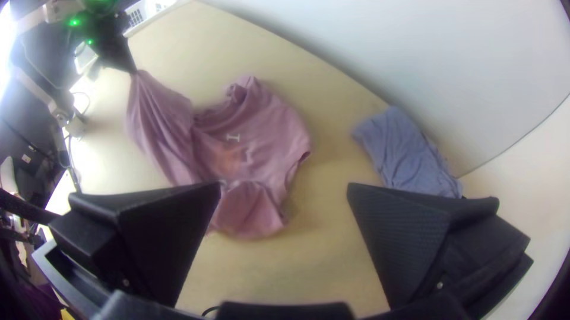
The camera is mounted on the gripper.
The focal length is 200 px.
**Of pixel (287, 160) and pixel (276, 264), which one is farther from the camera?**
I think pixel (287, 160).

**Say the depth of the pink t-shirt at (261, 131). I need it in centimetres.**
That's 45.1 cm.

**How far away does pixel (183, 34) sit from the point where this was shot in centimetres?**
59.2 cm, roughly.

**Could you estimate how far pixel (436, 85) is from the camera in centimetres?**
It's roughly 54.9 cm from the lens.

